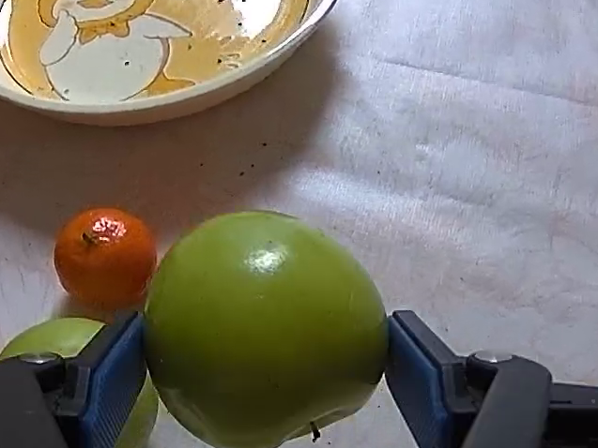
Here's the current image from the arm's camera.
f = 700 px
| the green apple at pixel 262,321 physical width (inches) | 1.8 |
